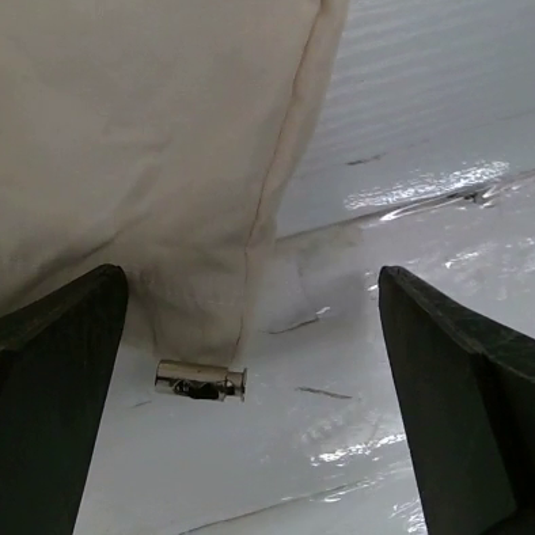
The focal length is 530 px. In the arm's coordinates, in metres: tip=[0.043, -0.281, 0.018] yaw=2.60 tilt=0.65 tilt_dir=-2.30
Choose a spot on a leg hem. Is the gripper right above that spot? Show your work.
Leg hem: pixel (198, 319)
Spot straight below the gripper: (246, 266)
Error right in the image ≈ -0.014 m
Error up in the image ≈ -0.017 m
Image right, in the arm's axes = (cos(yaw), sin(yaw)) = (cos(2.60), sin(2.60)) = (-0.857, 0.516)
Image up, in the arm's axes = (-sin(yaw), cos(yaw)) = (-0.516, -0.857)
Move = error right × image right + error up × image up = -0.014 × (-0.857, 0.516) + (-0.017) × (-0.516, -0.857) = (0.021, 0.007) m
Target = tip + move = (0.043, -0.281) + (0.021, 0.007) = (0.064, -0.274) m
Length of the move = √(0.021² + 0.007²) = 0.022 m
Lined up (within 0.02 m)? 0.022 ≥ 0.02, so no
